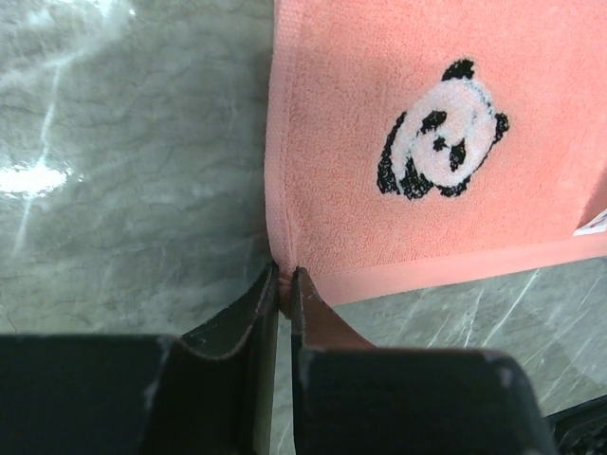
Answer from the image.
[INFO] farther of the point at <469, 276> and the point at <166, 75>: point at <469, 276>
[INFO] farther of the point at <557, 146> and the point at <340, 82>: point at <557, 146>
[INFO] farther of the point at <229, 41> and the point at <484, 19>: point at <484, 19>
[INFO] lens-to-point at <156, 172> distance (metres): 0.121
